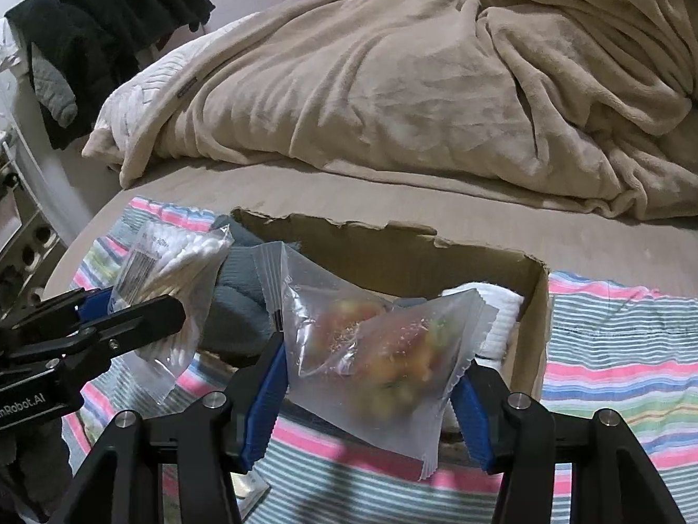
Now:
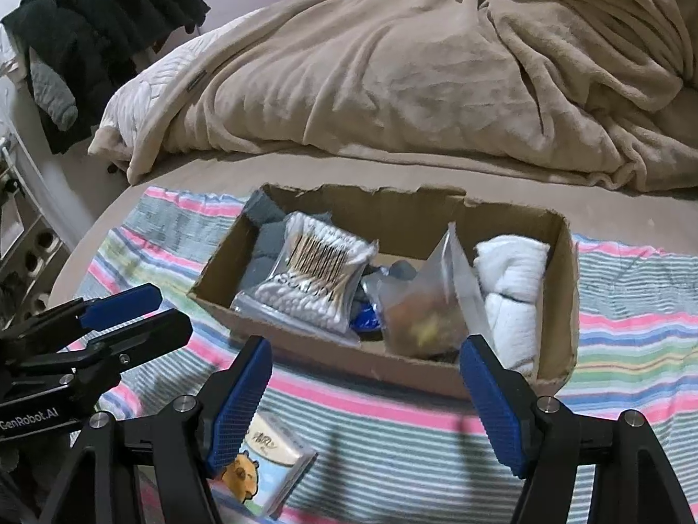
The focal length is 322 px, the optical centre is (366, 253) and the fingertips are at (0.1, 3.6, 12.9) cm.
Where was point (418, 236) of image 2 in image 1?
[387, 272]
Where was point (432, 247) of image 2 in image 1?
[399, 288]
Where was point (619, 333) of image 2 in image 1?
[597, 386]
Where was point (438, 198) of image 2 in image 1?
[408, 236]
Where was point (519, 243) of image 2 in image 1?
[489, 294]
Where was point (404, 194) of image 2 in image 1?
[372, 230]
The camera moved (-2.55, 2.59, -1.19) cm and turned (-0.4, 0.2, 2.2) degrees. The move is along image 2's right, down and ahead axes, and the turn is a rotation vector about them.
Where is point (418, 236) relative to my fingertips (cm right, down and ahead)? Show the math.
Same point in image 1: (387, 272)
Lens distortion: small
With the camera's turn undone = (387, 272) rotated by (0.4, -0.2, -2.2) degrees = (387, 269)
Shift in y = 269 − 236 = 33 px
Pixels from centre = 269 − 253 = 16 px
Depth = (focal length × move down − pixels from centre × move ahead) / shift = (322 × 2.59 − 16 × (-1.19)) / 33 = (833.98 − (-19.04)) / 33 = 853.02 / 33 = 25.8 cm
Right of the camera = (x − centre x) × depth / focal length = (418 − 366) × 25.8 / 322 = 4.2 cm
Down from the camera = (y − centre y) × depth / focal length = (236 − 253) × 25.8 / 322 = -1.4 cm
Offset = (right, down, depth) − fingertips = (4.2, -1.4, 25.8) − (0.1, 3.6, 12.9) = (4.1, -5.0, 12.9) cm
Between the fingers? no
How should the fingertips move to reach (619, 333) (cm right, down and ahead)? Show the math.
Same point in image 1: (597, 386)
Lens distortion: too large to triangulate
Depth ≈ 18.9 cm
Right of the camera ≈ 19.8 cm
Down from the camera ≈ 6.3 cm
Offset = (right, down, depth) − fingertips = (19.8, 6.3, 18.9) − (0.1, 3.6, 12.9) = (19.7, 2.7, 6.0) cm
Between the fingers? no
